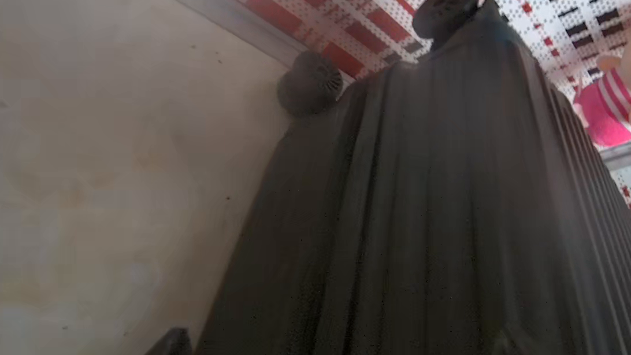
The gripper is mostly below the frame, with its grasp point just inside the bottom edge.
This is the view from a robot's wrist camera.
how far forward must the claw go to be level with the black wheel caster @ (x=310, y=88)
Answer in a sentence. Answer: The approach-axis offset between the TCP and the black wheel caster @ (x=310, y=88) is 26.1 centimeters.
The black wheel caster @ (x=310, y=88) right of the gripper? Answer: no
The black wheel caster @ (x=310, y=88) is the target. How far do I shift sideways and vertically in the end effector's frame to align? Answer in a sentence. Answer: It's 2.6 centimeters to the left and 4.0 centimeters down in the gripper's frame.
